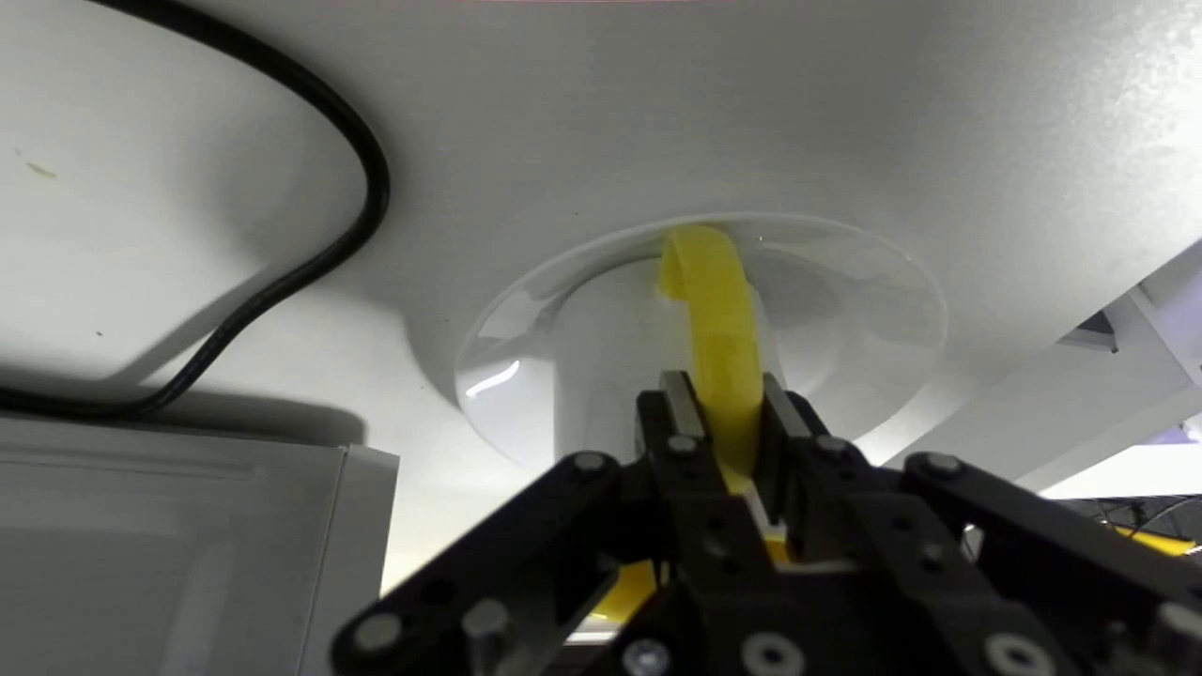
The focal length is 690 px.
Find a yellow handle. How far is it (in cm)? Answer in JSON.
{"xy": [702, 280], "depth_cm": 17.3}
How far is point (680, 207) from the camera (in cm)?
21.3
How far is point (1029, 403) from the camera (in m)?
0.587
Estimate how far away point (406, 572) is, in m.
0.449
